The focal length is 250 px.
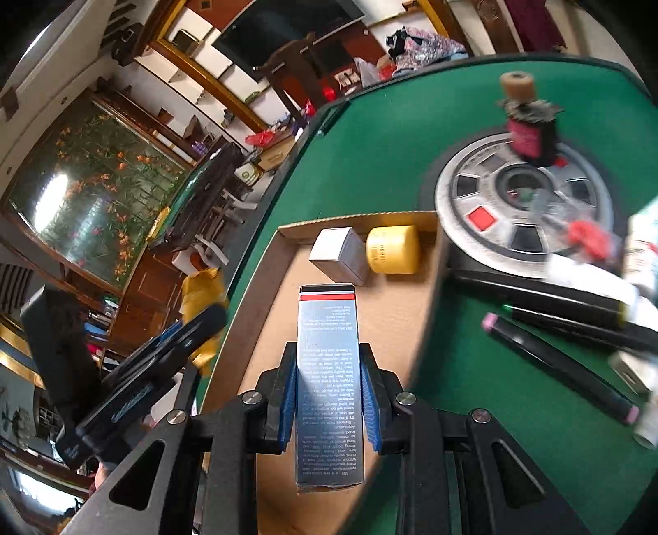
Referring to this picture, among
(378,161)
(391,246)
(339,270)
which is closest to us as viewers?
(391,246)

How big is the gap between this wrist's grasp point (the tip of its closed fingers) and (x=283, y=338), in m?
0.145

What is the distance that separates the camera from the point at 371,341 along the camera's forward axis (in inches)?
7.90

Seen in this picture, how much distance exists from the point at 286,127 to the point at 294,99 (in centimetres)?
33.4

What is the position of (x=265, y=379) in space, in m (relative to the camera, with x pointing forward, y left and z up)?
(0.092, 0.023, -0.037)

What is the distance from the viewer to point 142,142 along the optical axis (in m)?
2.152

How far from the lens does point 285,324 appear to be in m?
0.275

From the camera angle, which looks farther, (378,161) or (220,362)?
(378,161)

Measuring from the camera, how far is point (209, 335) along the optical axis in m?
0.162

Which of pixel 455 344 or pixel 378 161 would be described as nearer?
pixel 455 344

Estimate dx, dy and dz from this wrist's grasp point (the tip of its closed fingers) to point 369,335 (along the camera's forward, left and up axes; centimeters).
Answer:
(7.5, -3.6, -0.5)

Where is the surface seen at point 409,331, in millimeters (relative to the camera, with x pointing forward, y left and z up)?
(185, -65, -36)

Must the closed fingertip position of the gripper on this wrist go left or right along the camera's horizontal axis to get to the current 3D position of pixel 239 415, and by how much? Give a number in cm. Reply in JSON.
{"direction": "left", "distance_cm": 2.7}

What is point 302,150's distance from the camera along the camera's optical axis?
0.492 metres

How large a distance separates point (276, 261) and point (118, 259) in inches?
112.18

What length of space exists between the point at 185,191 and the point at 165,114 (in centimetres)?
208.3

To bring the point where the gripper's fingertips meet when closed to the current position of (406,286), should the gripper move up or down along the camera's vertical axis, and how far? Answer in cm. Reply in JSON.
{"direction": "up", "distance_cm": 3.5}

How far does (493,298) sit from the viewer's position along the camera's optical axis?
0.156 meters

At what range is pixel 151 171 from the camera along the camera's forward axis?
7.649ft

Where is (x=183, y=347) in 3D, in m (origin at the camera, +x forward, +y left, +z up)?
(0.141, 0.091, -0.041)

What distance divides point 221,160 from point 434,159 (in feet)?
5.693

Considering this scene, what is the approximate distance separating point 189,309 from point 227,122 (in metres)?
3.121

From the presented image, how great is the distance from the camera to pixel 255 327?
0.975 feet

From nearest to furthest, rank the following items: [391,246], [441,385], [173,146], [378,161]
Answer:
[441,385] < [391,246] < [378,161] < [173,146]

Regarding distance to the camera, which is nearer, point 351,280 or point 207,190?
point 351,280

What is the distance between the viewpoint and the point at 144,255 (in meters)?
2.290

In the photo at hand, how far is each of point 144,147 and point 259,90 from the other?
159.9cm
